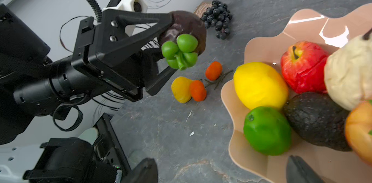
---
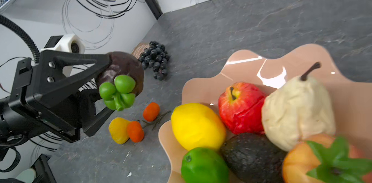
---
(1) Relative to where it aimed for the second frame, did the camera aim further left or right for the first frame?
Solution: left
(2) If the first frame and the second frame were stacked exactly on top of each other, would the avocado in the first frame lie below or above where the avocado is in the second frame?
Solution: above
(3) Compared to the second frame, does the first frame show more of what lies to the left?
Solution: yes
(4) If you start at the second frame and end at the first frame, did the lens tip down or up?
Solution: down
